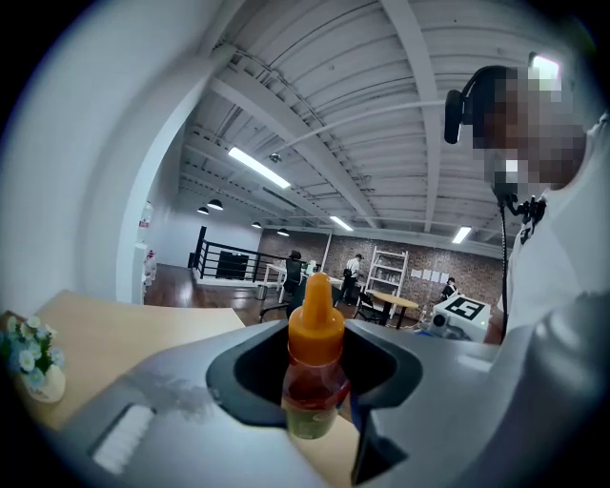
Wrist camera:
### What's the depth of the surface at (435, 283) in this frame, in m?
3.26 metres

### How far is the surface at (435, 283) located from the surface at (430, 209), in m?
2.37 metres

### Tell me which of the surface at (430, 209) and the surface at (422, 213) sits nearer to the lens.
the surface at (430, 209)

